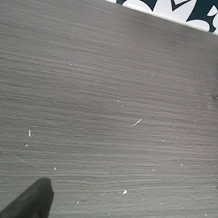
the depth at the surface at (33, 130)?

0.313 m.

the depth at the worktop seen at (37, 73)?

0.353 m.

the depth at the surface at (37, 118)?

0.321 m.

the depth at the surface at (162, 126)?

0.363 m.

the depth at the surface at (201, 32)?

0.526 m.

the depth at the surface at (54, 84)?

0.352 m.

